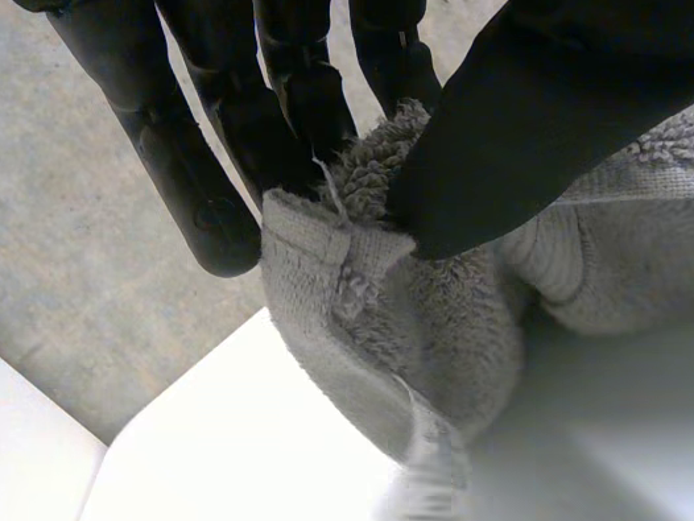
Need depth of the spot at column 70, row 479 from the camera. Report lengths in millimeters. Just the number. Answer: 528
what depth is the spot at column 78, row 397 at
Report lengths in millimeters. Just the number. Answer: 626
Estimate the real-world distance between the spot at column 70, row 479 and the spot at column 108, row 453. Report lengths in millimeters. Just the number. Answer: 62
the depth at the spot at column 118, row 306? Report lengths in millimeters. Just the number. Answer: 618
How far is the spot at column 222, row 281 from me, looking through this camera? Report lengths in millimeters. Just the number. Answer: 638
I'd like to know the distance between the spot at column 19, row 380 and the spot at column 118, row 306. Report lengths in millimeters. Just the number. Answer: 128
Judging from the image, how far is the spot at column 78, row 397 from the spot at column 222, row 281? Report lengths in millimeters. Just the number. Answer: 219
